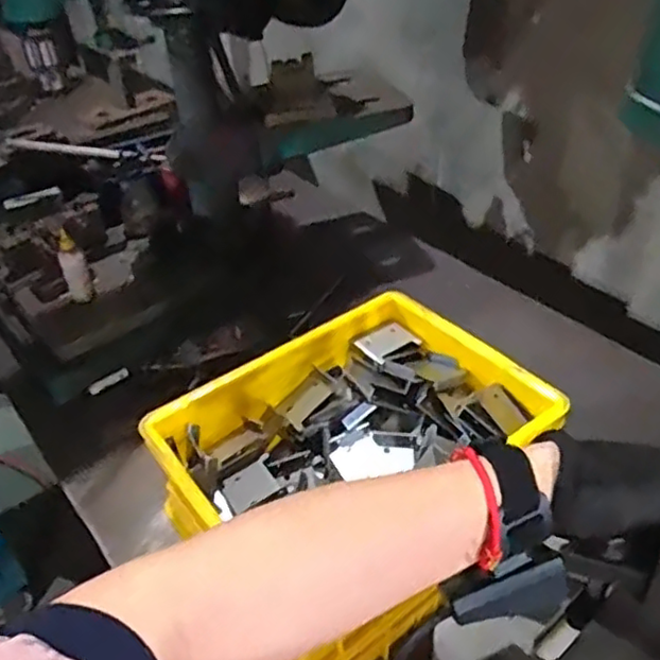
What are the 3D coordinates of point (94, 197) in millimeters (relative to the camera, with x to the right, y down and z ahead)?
(-511, -288, 1494)

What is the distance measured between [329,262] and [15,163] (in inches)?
40.26

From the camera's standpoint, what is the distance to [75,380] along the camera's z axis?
1080 millimetres

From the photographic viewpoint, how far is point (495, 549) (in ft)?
1.136

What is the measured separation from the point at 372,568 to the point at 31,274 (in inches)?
40.25

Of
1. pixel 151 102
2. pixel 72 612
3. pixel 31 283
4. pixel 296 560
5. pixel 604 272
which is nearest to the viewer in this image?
pixel 72 612

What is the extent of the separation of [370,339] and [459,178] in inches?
38.79

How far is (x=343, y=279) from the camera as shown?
4.029ft

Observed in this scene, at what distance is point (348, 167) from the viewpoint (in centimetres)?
201.5

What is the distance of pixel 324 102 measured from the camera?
1.145 metres

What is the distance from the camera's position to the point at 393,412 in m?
0.722

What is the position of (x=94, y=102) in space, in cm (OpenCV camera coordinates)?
(-69.3, -67.2, 201.9)

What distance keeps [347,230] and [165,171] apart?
390 mm

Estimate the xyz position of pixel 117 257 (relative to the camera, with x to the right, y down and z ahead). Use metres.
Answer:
(-0.381, -0.130, 1.229)

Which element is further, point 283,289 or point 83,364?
point 283,289

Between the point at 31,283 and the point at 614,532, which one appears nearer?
the point at 614,532

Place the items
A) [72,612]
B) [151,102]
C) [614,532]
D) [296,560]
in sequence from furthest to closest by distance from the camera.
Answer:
1. [151,102]
2. [614,532]
3. [296,560]
4. [72,612]

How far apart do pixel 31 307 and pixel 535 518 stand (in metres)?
1.068

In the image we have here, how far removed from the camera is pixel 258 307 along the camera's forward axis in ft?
3.942

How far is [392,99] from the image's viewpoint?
3.964 ft

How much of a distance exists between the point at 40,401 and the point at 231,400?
50.8 centimetres

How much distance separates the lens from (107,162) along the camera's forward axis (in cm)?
144.3

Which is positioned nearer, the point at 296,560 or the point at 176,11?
the point at 296,560
